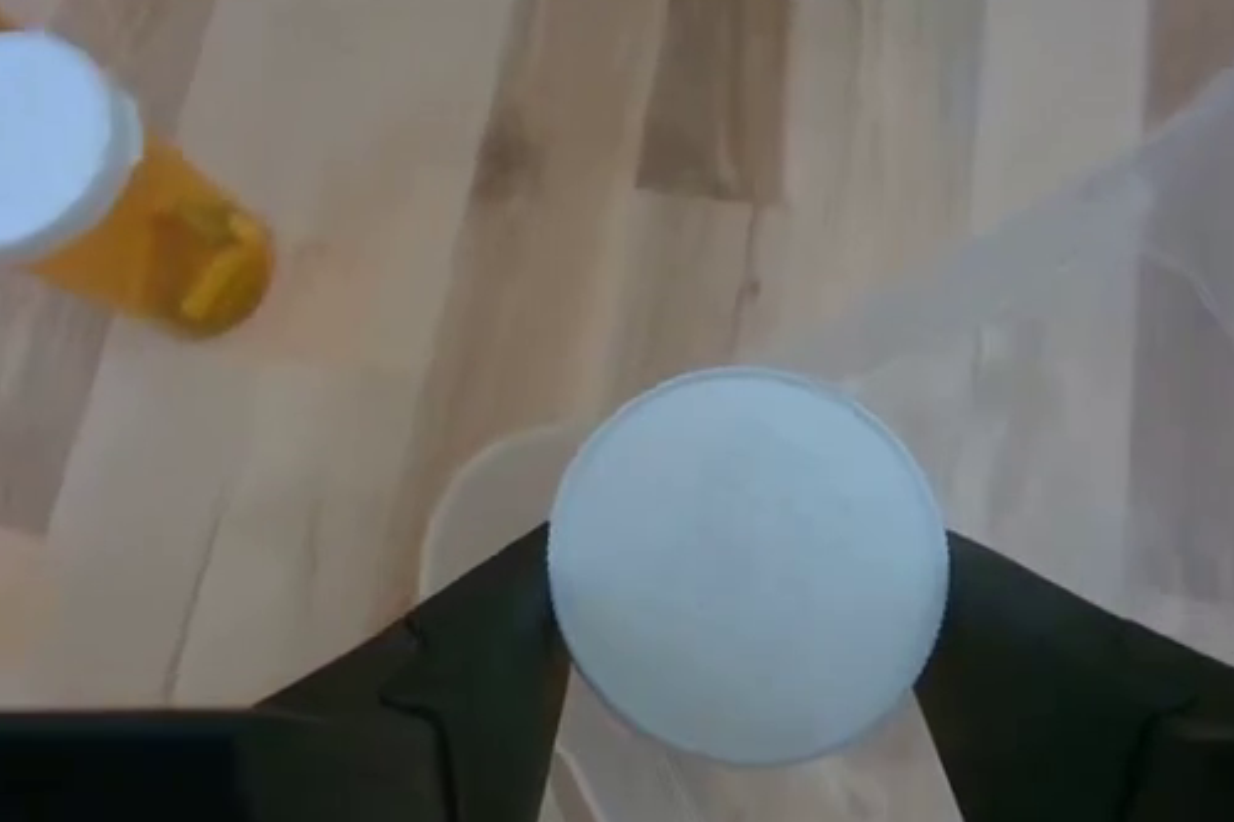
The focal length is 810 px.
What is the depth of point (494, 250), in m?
0.212
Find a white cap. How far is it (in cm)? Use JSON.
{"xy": [11, 127], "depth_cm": 15.0}
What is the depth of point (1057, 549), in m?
0.190
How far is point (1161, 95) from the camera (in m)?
0.212
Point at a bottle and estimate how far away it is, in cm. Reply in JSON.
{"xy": [28, 181], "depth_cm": 14.8}
